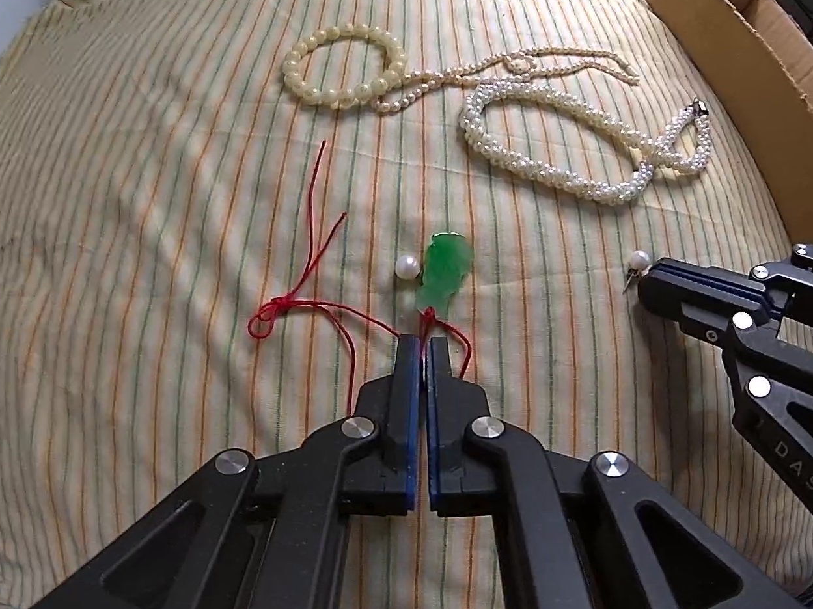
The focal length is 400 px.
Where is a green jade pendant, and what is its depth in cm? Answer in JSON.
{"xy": [448, 256], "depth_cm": 13.8}
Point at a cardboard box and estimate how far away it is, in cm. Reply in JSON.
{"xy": [730, 51], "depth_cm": 18.0}
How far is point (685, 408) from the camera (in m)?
0.129
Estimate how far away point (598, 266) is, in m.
0.149
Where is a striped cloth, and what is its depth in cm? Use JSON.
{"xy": [115, 207], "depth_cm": 13.1}
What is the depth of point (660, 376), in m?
0.134
